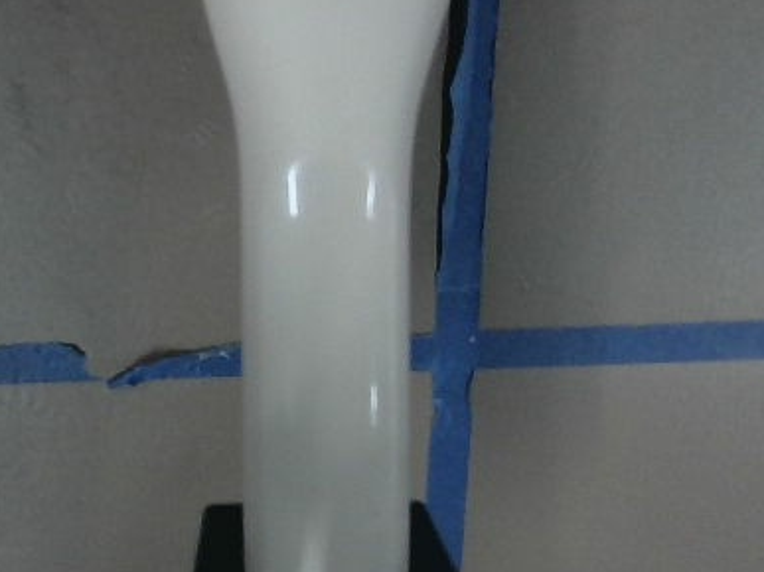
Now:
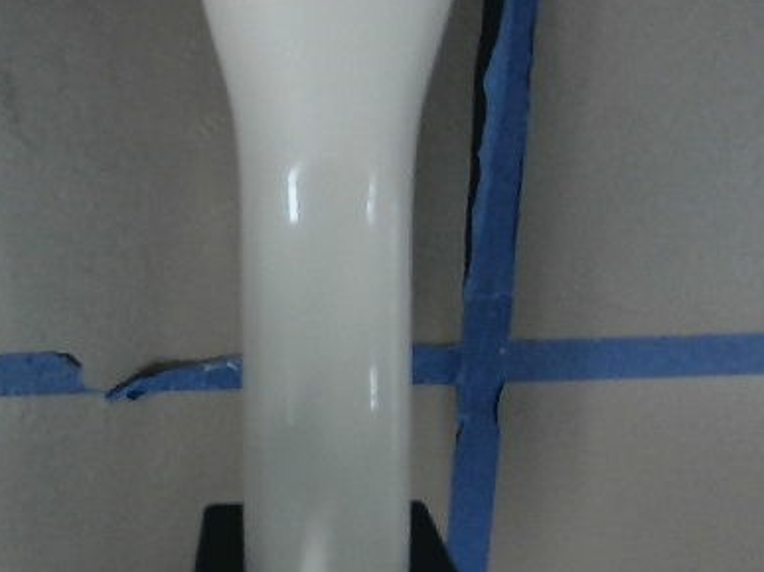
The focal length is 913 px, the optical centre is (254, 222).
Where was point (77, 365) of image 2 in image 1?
[82, 354]
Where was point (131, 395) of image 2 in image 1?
[131, 382]
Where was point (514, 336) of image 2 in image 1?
[483, 325]
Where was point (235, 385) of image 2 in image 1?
[228, 374]
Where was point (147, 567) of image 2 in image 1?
[145, 546]
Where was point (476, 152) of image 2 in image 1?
[445, 156]
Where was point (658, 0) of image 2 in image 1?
[606, 19]
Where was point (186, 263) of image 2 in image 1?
[182, 259]
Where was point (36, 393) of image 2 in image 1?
[43, 381]
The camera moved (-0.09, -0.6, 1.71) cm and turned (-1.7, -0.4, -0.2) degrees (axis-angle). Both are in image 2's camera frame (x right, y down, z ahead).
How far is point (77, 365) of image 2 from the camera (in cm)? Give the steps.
Same point in image 1: (82, 354)
Lens distortion: small
Without the rotation = (82, 354) rotated by (1.7, 0.4, 0.2) degrees = (89, 326)
Disparity in y = 326 - 365 = -39 px
Pixels from centre = 326 - 222 = 104 px
Depth = (focal length * move down - pixels from centre * move ahead) / disparity = (913 * (-0.6) - 104 * 1.71) / (-39) = (-547.8 - 177.84) / (-39) = -725.64 / (-39) = 18.6 cm
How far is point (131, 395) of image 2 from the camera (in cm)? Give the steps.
Same point in image 1: (131, 382)
Lens distortion: small
Without the rotation = (131, 382) rotated by (1.7, 0.4, 0.2) degrees = (138, 354)
Disparity in y = 354 - 395 = -41 px
Pixels from centre = 354 - 222 = 132 px
Depth = (focal length * move down - pixels from centre * move ahead) / disparity = (913 * (-0.6) - 132 * 1.71) / (-41) = (-547.8 - 225.72) / (-41) = -773.52 / (-41) = 18.9 cm
